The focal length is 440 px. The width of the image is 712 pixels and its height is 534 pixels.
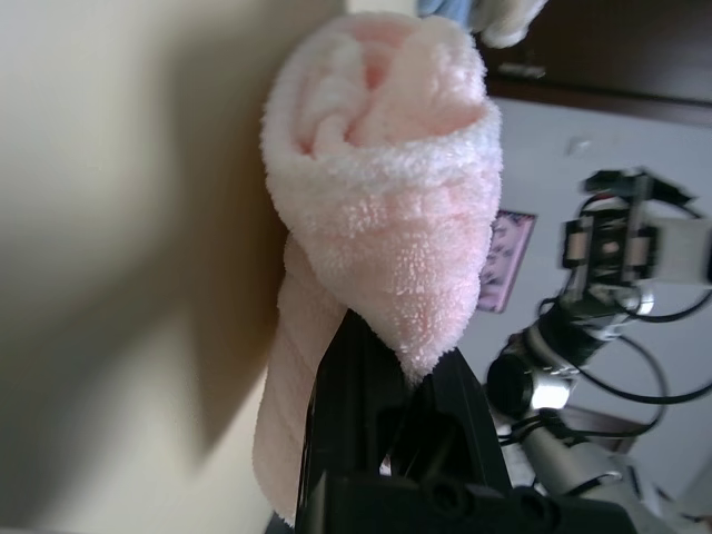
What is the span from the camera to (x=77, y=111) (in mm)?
78

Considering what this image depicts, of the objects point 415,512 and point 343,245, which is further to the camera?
point 343,245

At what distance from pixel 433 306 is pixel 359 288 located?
1.6 centimetres

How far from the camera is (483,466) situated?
0.259 ft

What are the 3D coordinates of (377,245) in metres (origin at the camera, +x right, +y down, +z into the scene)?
(0.005, -0.005, 0.093)

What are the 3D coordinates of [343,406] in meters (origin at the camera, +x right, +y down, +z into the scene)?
(-0.002, 0.026, 0.084)

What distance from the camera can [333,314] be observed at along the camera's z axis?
12.0 centimetres

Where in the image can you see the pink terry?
[377, 190]

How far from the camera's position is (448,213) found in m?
0.095

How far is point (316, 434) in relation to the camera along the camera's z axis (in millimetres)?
80

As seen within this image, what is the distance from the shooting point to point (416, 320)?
94 mm

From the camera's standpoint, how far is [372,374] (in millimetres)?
90

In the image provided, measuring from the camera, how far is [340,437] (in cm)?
7.9

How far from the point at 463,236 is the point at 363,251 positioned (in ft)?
0.074

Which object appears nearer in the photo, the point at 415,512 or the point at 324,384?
the point at 415,512
